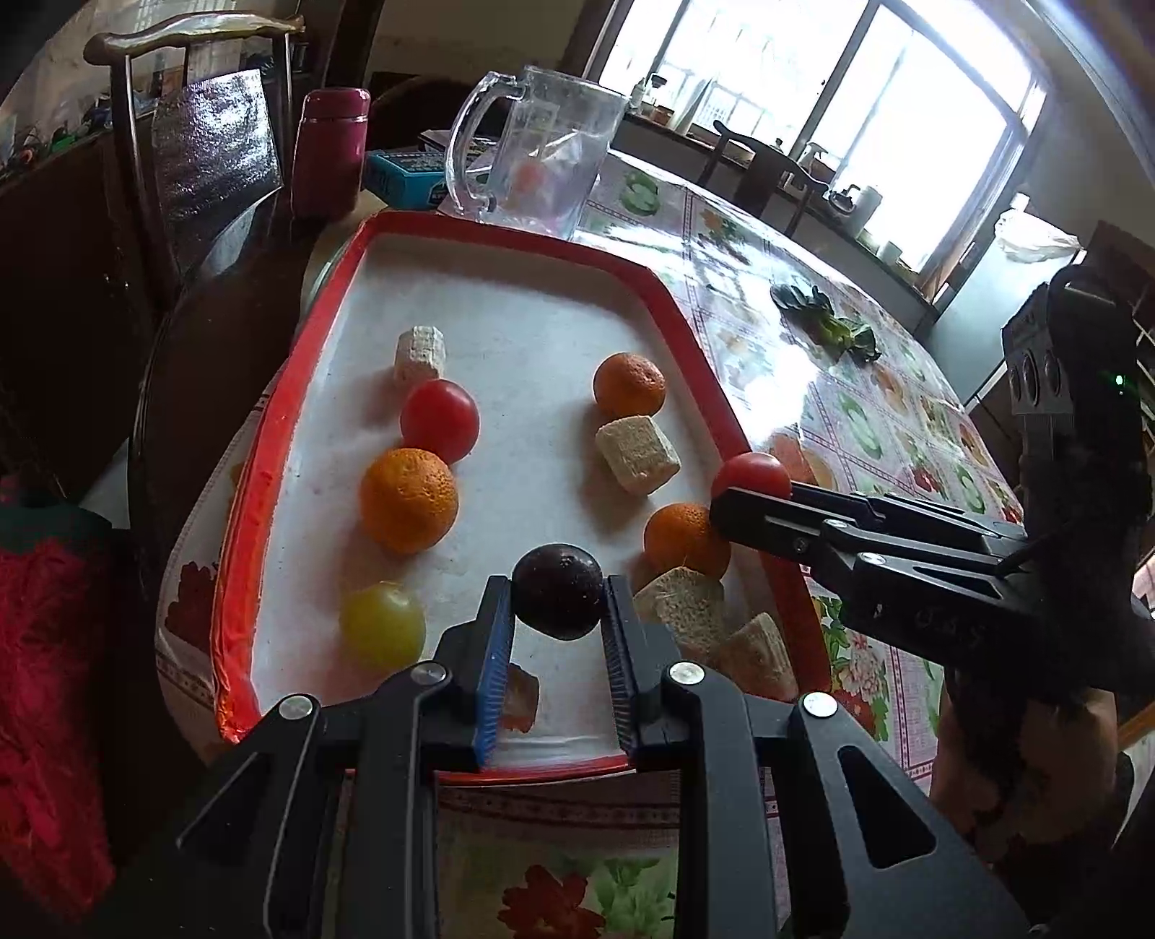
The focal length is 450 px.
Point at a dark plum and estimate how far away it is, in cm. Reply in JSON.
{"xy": [557, 591], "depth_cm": 11.2}
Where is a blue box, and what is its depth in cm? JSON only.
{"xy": [404, 174], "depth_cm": 29.0}
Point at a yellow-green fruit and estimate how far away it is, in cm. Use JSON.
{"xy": [380, 625], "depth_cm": 10.9}
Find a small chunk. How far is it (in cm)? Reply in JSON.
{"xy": [419, 355], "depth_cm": 17.7}
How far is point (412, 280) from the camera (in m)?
0.245
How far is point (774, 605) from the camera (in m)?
0.170
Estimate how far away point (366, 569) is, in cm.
13.8
